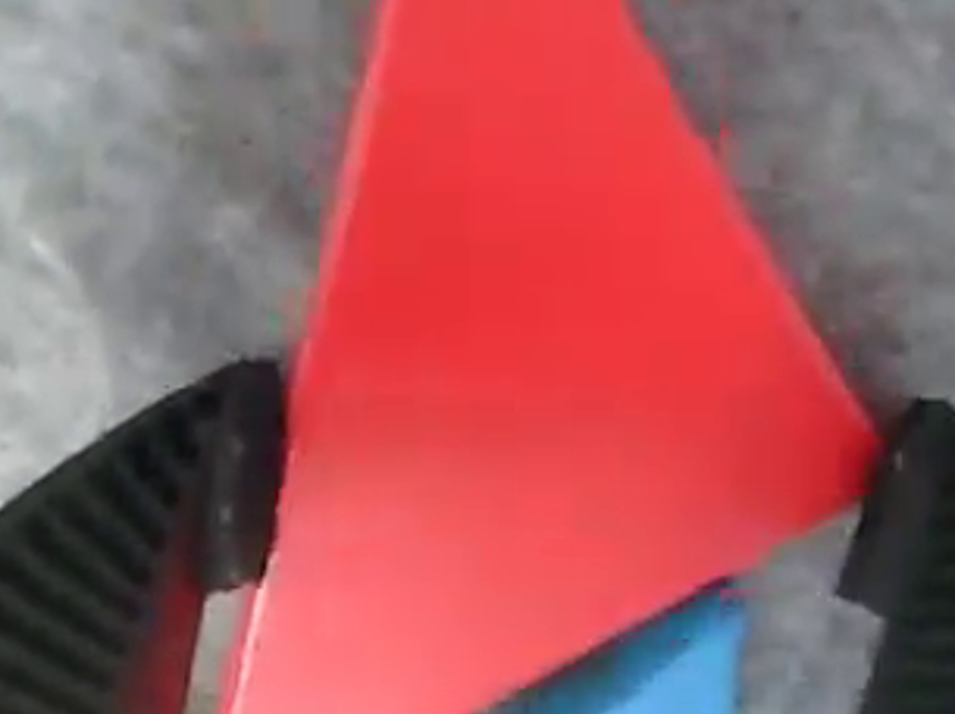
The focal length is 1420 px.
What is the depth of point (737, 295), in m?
0.11
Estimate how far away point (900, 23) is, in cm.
11.0
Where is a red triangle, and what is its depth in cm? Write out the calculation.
Position in the image: (574, 405)
Opposite edges: (317, 288), (865, 416)
Span in the image = sqrt((865 - 317)^2 + (416 - 288)^2) = 563 px
Actual span: about 4.5 cm
Distance from the camera = focal length * actual span / span in the image = 1420 * 4.5 / 563 = 11.3 cm
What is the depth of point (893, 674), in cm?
9.1
